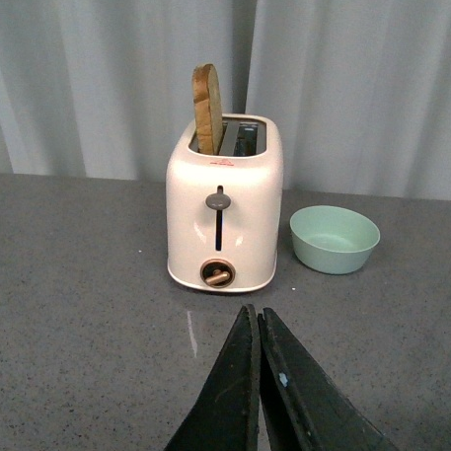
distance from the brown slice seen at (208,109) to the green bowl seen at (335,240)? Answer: 28.0 cm
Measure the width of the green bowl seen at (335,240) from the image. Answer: 11.4 cm
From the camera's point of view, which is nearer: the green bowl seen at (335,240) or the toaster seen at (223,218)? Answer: the toaster
